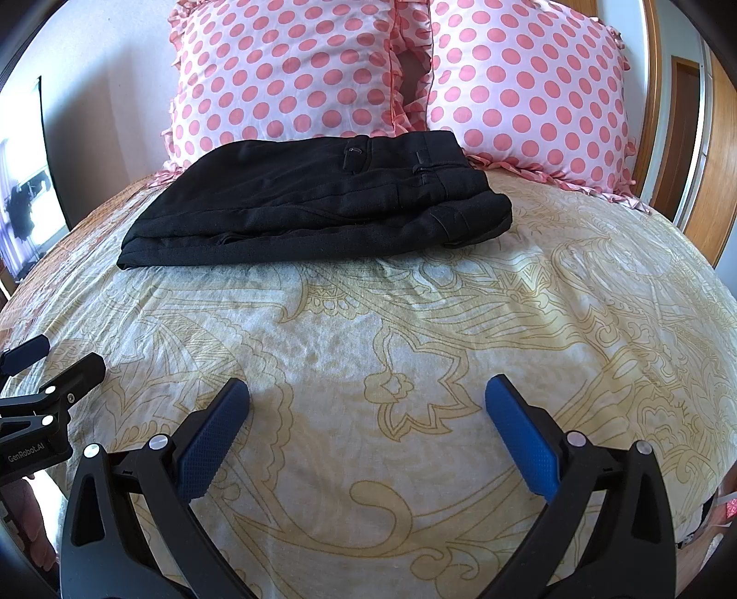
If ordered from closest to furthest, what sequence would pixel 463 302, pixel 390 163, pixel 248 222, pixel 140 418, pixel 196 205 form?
pixel 140 418
pixel 463 302
pixel 248 222
pixel 196 205
pixel 390 163

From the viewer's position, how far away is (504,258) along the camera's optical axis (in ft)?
0.605

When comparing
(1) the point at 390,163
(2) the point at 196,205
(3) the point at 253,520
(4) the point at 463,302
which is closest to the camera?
(3) the point at 253,520

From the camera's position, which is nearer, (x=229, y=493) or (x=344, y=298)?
(x=229, y=493)

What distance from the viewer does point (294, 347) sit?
129 millimetres

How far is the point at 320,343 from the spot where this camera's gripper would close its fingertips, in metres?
0.028

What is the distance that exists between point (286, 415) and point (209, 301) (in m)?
0.093

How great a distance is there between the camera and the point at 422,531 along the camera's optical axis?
0.227ft

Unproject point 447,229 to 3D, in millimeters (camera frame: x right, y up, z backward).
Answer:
(46, 41, -158)

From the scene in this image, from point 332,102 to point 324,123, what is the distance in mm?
35

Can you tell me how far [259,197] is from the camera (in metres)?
0.214

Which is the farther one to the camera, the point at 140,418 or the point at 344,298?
the point at 344,298

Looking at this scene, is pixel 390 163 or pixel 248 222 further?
pixel 390 163

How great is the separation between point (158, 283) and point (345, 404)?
0.169 m

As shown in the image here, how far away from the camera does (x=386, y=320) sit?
0.466ft

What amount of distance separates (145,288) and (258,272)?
0.320ft

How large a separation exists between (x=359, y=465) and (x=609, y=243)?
30.8 cm

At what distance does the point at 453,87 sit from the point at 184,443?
1.577 feet

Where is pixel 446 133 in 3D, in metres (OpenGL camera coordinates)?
(0.088, 0.186, -0.271)

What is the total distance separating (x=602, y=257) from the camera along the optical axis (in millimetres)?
190

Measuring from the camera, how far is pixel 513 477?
8.0 cm

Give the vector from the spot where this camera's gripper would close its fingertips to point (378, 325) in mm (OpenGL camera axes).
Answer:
(4, 24, -10)

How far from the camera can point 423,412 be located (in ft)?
0.344

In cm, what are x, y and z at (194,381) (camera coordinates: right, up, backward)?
(-8.1, -3.8, -11.2)

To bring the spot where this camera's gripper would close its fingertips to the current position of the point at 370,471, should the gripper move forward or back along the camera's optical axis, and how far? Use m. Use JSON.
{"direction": "back", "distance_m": 0.042}

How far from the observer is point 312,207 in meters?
0.182

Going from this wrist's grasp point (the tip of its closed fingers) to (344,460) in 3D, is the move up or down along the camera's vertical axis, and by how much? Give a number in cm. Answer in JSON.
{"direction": "down", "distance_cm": 2.1}
